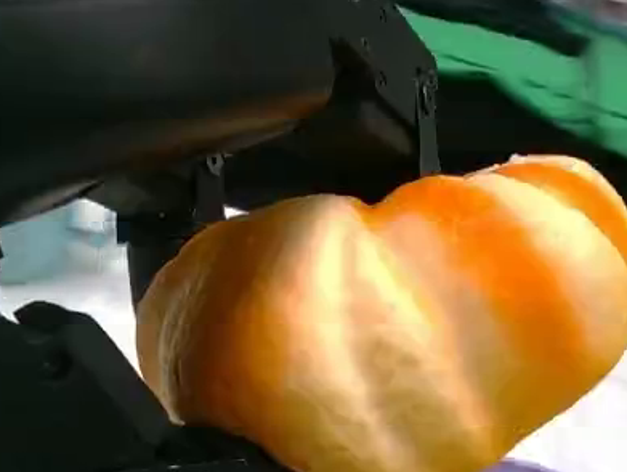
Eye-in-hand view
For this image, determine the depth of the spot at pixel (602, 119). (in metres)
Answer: roughly 0.647 metres
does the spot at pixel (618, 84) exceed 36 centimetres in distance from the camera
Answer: yes
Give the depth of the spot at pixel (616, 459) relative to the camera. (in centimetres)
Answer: roughly 32.7 centimetres
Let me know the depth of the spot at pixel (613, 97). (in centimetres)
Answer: roughly 71.0 centimetres
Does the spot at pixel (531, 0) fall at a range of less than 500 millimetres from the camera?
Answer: no
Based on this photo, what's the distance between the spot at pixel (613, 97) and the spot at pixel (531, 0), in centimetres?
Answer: roughly 47.7 centimetres
